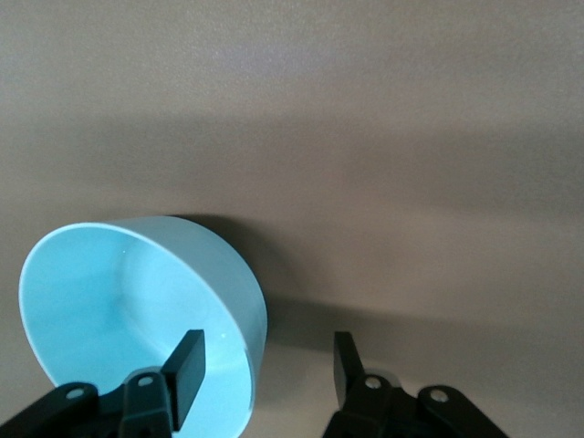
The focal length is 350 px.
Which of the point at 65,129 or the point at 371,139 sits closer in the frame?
the point at 371,139

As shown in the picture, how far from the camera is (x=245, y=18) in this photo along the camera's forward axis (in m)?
0.138

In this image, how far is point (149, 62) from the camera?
0.156 meters

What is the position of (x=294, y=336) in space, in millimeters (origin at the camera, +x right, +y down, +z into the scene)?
(0, 59, 181)

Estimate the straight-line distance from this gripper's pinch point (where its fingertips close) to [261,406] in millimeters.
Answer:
64

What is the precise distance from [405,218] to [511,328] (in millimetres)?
65

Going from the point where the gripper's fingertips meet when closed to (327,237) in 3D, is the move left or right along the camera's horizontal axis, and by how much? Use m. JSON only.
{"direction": "right", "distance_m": 0.025}

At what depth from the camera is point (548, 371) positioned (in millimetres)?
149

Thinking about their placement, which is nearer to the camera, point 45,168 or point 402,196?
point 402,196

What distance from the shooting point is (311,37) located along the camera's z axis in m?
0.134

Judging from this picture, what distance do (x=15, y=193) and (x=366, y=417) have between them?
226mm

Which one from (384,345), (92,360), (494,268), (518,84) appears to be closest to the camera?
(518,84)

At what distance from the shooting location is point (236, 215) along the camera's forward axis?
168 mm

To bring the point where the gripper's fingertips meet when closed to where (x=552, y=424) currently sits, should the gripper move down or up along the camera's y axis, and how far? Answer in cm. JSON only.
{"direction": "down", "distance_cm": 3.1}

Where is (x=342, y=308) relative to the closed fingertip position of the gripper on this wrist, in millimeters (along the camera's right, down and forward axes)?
(34, -18, 4)

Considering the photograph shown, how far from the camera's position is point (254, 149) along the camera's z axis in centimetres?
15.5

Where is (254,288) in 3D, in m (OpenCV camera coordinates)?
(-0.019, 0.032, 0.163)

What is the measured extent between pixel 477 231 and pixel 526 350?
0.058m

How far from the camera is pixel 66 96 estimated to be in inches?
6.83

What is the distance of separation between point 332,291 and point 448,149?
0.080 meters

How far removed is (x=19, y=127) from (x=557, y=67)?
246 millimetres

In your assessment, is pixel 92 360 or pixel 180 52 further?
pixel 92 360

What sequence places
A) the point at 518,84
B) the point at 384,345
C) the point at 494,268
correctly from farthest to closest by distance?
1. the point at 384,345
2. the point at 494,268
3. the point at 518,84

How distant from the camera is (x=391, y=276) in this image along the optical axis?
6.13 inches

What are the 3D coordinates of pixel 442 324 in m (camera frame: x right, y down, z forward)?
(0.066, 0.046, 0.156)

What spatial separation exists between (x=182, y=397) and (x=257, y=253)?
0.069 meters

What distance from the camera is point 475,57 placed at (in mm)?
121
